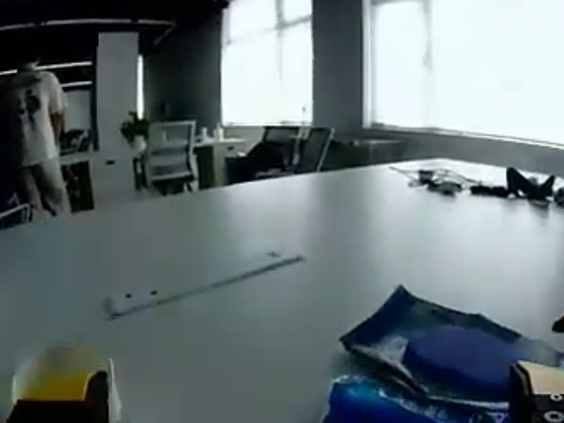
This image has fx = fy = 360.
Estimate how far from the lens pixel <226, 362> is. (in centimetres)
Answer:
30.1cm, roughly.
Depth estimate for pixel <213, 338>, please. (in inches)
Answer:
Looks like 13.3in.
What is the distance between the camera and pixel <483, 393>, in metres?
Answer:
It's roughly 0.224m from the lens.
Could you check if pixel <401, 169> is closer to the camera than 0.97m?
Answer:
nope
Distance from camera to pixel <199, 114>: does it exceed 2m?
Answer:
yep
